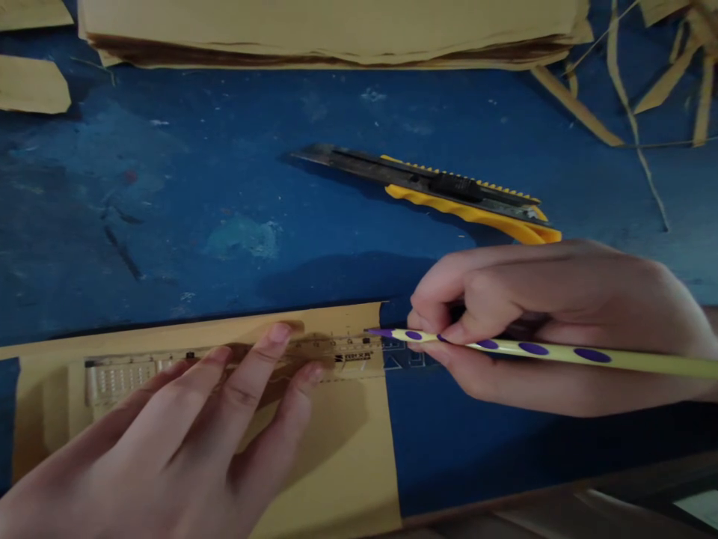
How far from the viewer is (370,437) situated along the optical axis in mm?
141

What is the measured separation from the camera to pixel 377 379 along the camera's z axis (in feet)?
0.480

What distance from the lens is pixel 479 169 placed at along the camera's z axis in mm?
175

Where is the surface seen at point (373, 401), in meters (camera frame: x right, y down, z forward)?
(0.007, 0.104, 0.145)

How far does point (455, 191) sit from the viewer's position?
0.491 ft

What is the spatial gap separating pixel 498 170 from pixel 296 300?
172mm

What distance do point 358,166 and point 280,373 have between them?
0.536 feet

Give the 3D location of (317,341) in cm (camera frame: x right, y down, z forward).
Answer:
(-2.5, 5.6, 13.7)

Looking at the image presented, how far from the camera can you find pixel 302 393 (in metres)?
0.117

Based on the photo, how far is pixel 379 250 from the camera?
152 mm

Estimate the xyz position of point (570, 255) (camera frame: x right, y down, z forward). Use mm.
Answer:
(77, -7, 110)

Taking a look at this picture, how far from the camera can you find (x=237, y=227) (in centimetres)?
12.6

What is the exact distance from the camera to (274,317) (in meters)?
0.128

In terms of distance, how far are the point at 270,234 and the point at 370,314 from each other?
8.7cm

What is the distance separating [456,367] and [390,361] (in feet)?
0.164

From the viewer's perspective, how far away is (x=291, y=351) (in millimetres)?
132
